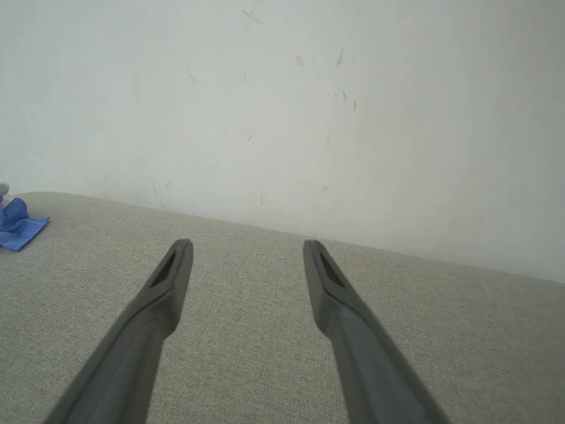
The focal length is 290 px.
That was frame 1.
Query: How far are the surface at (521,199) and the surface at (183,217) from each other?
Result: Roughly 54.9 centimetres.
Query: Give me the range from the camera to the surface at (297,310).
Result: Roughly 31.2 centimetres.
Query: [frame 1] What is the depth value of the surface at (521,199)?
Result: Roughly 49.4 centimetres.
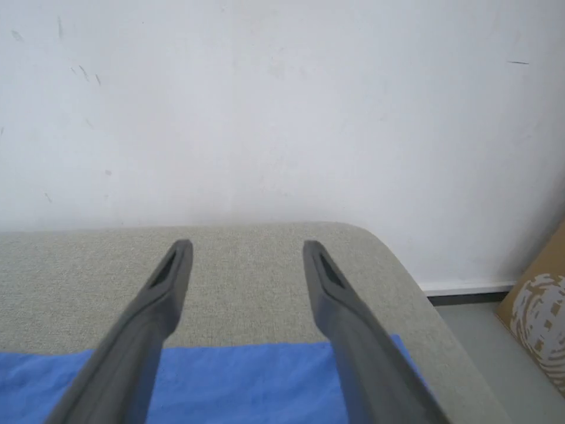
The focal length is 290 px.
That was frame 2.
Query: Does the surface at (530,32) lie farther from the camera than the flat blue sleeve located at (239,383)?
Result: Yes.
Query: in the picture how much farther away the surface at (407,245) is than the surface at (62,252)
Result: Roughly 30.5 centimetres.
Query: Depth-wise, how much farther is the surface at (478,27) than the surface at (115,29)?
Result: Roughly 6.5 centimetres.
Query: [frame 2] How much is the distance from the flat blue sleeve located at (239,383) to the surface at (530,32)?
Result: Roughly 59.6 centimetres.
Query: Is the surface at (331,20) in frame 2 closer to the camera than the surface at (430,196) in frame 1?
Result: Yes.
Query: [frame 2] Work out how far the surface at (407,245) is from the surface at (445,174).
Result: Roughly 17.3 centimetres.
